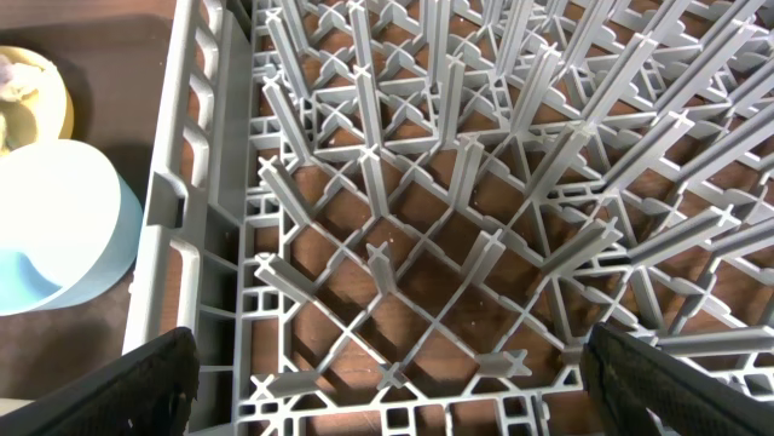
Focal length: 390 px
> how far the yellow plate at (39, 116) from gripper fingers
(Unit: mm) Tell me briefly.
It measures 396 mm.
